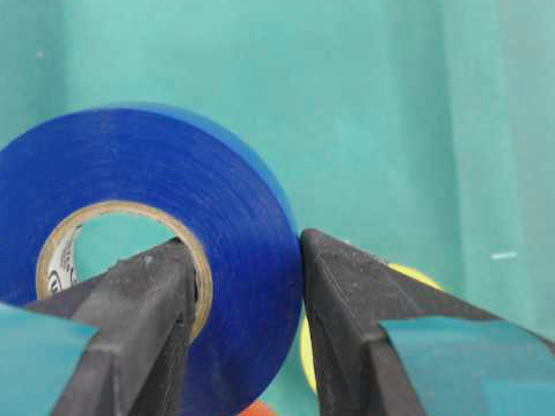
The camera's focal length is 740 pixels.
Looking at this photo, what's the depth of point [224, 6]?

38.7 centimetres.

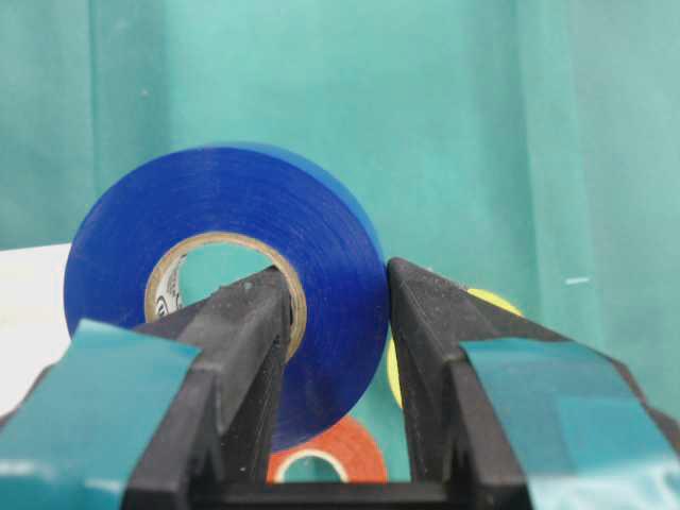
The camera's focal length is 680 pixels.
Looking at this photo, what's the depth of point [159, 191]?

14.4 centimetres.

